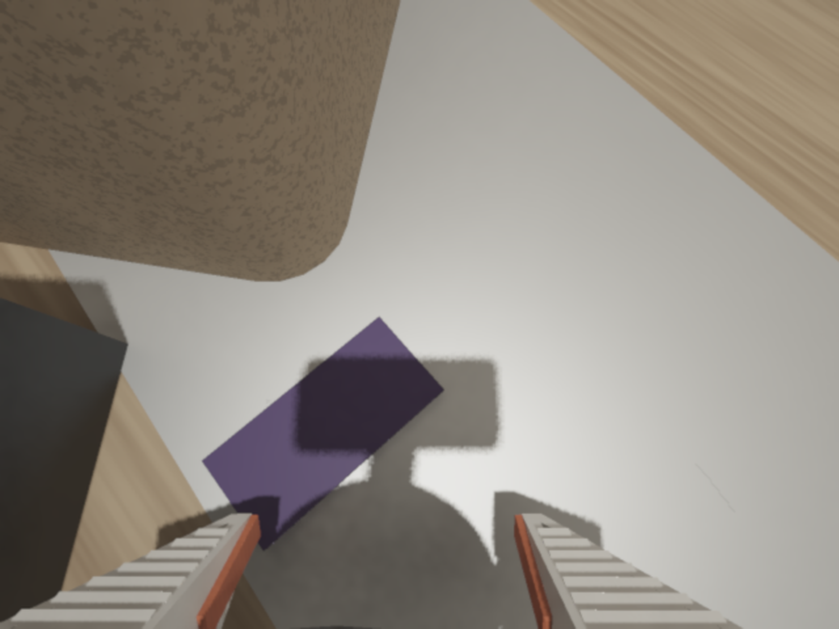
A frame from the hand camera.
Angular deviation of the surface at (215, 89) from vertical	0°
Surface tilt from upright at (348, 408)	90°
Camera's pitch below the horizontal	73°
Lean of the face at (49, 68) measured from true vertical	0°
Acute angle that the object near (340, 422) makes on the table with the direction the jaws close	41°
